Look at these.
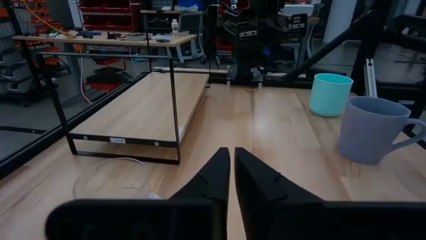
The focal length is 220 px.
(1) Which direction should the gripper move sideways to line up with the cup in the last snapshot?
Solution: right
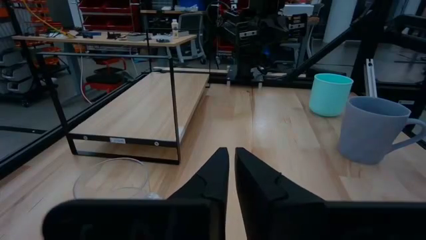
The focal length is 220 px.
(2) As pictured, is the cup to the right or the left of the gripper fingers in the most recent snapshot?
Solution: right
